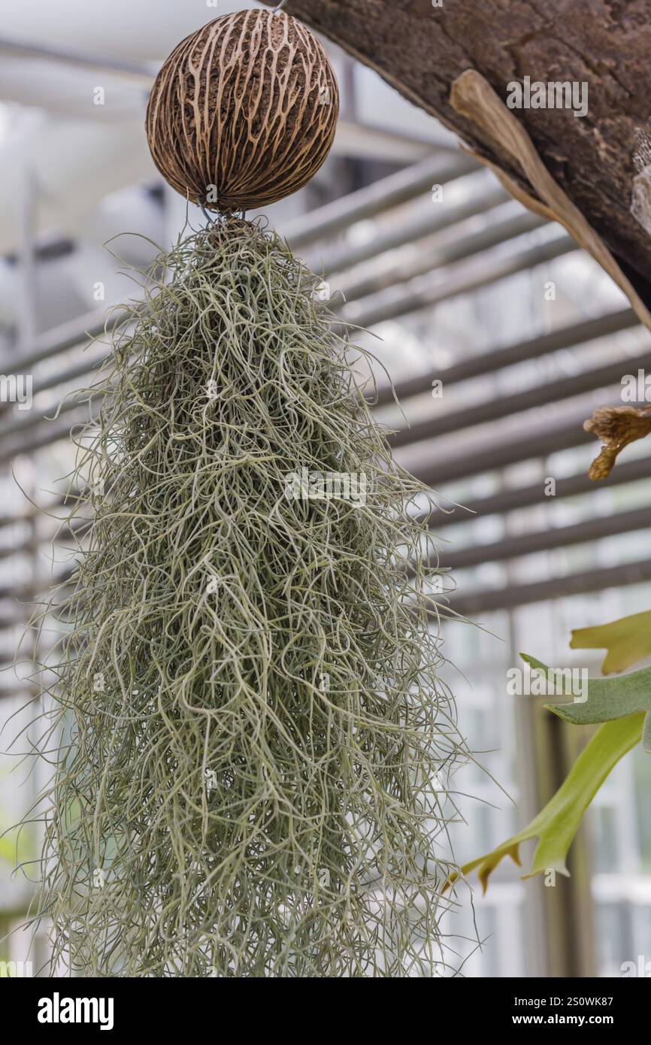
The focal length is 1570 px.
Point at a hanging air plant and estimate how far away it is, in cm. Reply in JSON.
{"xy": [246, 589], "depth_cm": 61.9}
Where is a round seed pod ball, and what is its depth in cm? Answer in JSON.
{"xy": [243, 111], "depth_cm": 64.8}
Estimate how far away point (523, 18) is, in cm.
74.8
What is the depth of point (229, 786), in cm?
61.8
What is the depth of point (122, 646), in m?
0.63
